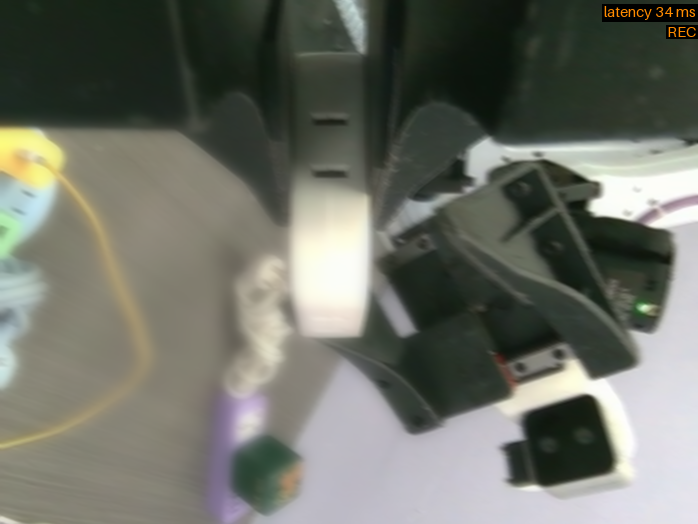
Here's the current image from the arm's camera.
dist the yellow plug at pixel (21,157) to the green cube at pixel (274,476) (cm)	39
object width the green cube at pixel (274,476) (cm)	8
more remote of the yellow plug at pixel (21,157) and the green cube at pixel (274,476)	green cube
